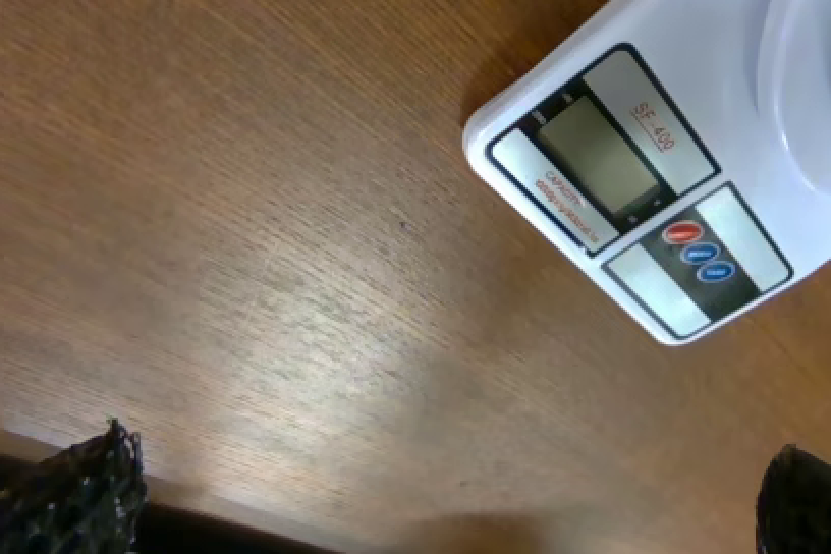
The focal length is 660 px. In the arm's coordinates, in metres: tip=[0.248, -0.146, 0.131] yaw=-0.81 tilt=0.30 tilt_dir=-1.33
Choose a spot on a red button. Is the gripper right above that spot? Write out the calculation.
Red button: pixel (685, 233)
Where the gripper would land: (345, 102)
Gap right in the picture: about 0.120 m
Gap up in the picture: about -0.055 m
Picture right, in the arm's axes = (cos(yaw), sin(yaw)) = (cos(-0.81), sin(-0.81)) = (0.689, -0.724)
Picture up, in the arm's axes = (-sin(yaw), cos(yaw)) = (0.724, 0.689)
Move = gap right * picture right + gap up * picture up = 0.120 * (0.689, -0.724) + (-0.055) * (0.724, 0.689) = (0.043, -0.125) m
Target = tip + move = (0.248, -0.146) + (0.043, -0.125) = (0.291, -0.271) m
Distance to move = sqrt(0.043^2 + (-0.125)^2) = 0.132 m
Lined up (within 0.02 m)? 0.132 >= 0.02, so no
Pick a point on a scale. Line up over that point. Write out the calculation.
Scale: pixel (667, 145)
Where the gripper would land: (345, 102)
Gap right in the picture: about 0.104 m
Gap up in the picture: about -0.016 m
Picture right, in the arm's axes = (cos(yaw), sin(yaw)) = (cos(-0.81), sin(-0.81)) = (0.689, -0.724)
Picture up, in the arm's axes = (-sin(yaw), cos(yaw)) = (0.724, 0.689)
Move = gap right * picture right + gap up * picture up = 0.104 * (0.689, -0.724) + (-0.016) * (0.724, 0.689) = (0.060, -0.086) m
Target = tip + move = (0.248, -0.146) + (0.060, -0.086) = (0.308, -0.232) m
Distance to move = sqrt(0.060^2 + (-0.086)^2) = 0.105 m
Lined up before moving (within 0.02 m)? 0.105 >= 0.02, so no
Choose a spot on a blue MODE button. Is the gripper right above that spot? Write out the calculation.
Blue MODE button: pixel (715, 271)
Where the gripper would land: (345, 102)
Gap right in the picture: about 0.140 m
Gap up in the picture: about -0.076 m
Picture right, in the arm's axes = (cos(yaw), sin(yaw)) = (cos(-0.81), sin(-0.81)) = (0.689, -0.724)
Picture up, in the arm's axes = (-sin(yaw), cos(yaw)) = (0.724, 0.689)
Move = gap right * picture right + gap up * picture up = 0.140 * (0.689, -0.724) + (-0.076) * (0.724, 0.689) = (0.041, -0.154) m
Target = tip + move = (0.248, -0.146) + (0.041, -0.154) = (0.289, -0.300) m
Distance to move = sqrt(0.041^2 + (-0.154)^2) = 0.159 m
Lined up (within 0.02 m)? 0.159 >= 0.02, so no
